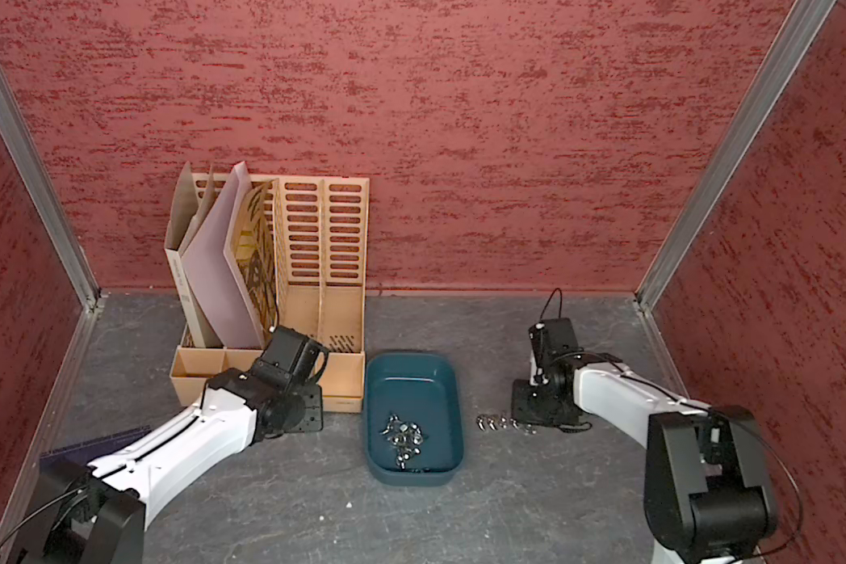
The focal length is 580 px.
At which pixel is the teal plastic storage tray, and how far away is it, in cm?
(413, 401), 104.5 cm
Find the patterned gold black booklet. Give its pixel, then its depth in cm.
(258, 237), 107.0 cm
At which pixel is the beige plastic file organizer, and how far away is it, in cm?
(322, 220), 111.4 cm
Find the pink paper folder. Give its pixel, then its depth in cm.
(234, 317), 104.1 cm
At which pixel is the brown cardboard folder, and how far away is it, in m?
(191, 195), 1.054 m
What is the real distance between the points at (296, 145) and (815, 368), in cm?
86.0
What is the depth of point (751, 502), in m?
0.530
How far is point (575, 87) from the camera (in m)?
0.923
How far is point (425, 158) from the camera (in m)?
1.024
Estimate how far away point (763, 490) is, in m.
0.533
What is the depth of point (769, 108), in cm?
92.1
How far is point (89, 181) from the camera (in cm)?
106.3
